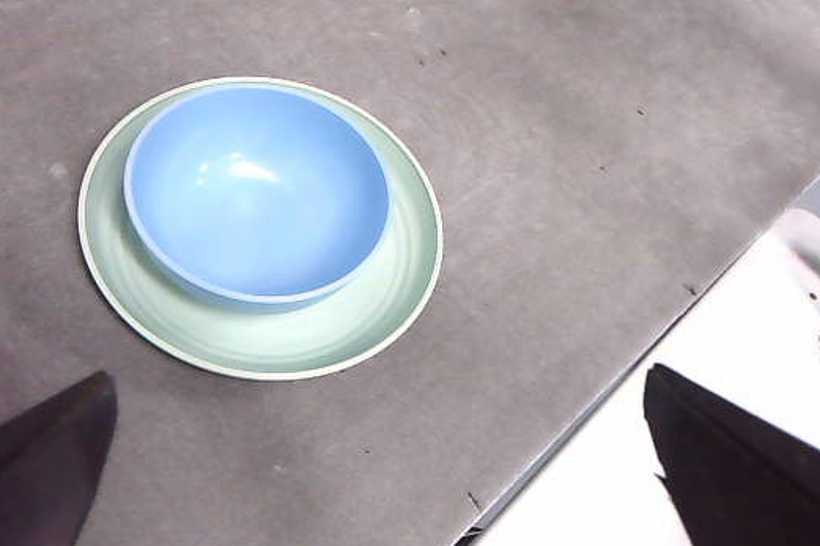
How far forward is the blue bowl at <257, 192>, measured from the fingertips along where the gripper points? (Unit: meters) Looks like 0.300 m.
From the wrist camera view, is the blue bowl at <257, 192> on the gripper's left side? Yes.
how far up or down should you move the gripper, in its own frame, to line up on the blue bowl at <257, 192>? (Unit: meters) In the tool frame, the vertical correction needed to align with the blue bowl at <257, 192> is 0.065 m down.
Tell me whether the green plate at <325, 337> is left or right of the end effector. That's left.
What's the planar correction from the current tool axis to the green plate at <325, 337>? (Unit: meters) Shift 0.033 m to the left and 0.126 m down.
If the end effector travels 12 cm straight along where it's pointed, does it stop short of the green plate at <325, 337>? Yes.
